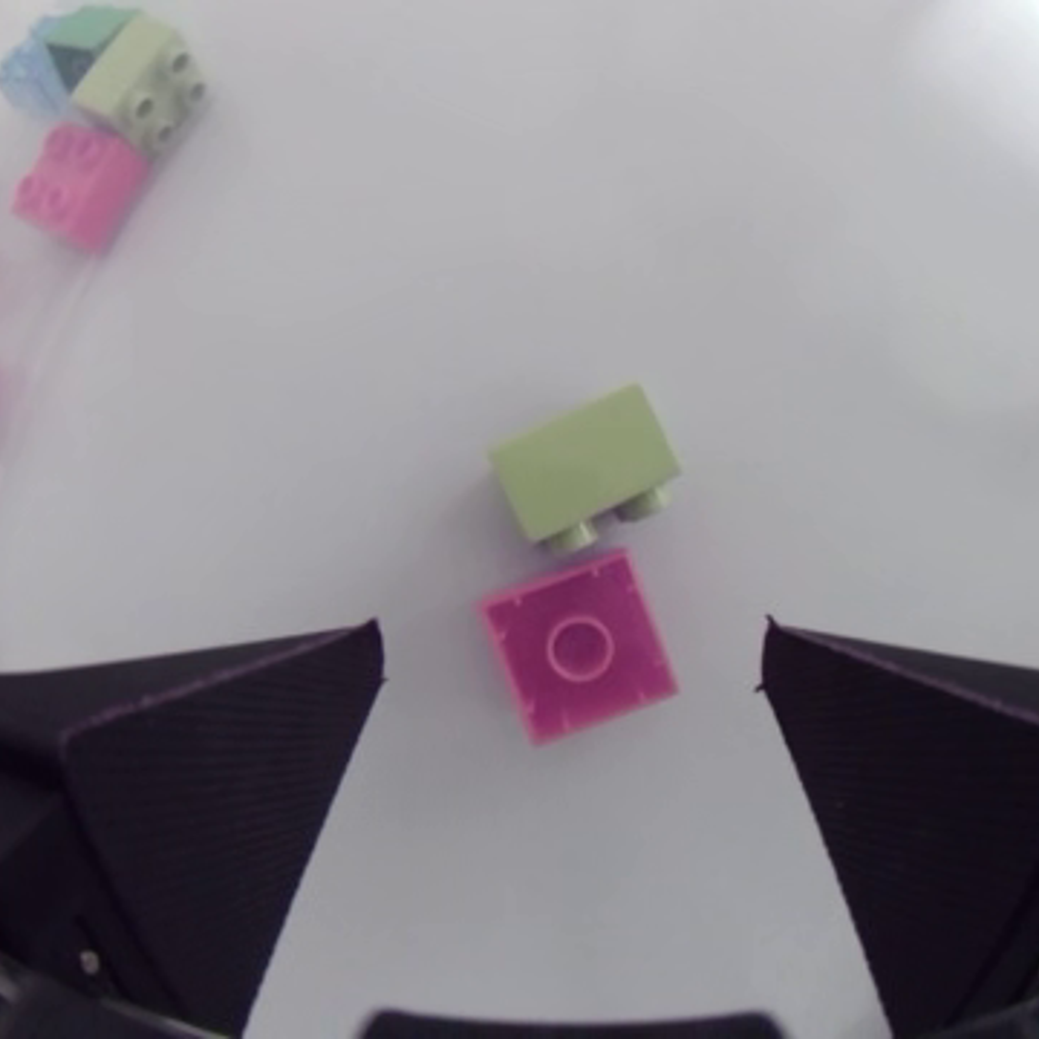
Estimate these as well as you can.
Operator: What's the overall length of the lime-green brick at (584, 466)? Use inches.
Robot: 1.2 inches
Operator: Let me know whether the pinkish-red brick at (575, 647) exceeds 2 inches in width.
Robot: no
Operator: Teleop here, how wide is the lime-green brick at (584, 466) so I can set the jaws? Use inches.
Robot: 0.8 inches
Operator: Camera distance of the pinkish-red brick at (575, 647)? Use inches.
Robot: 5.0 inches
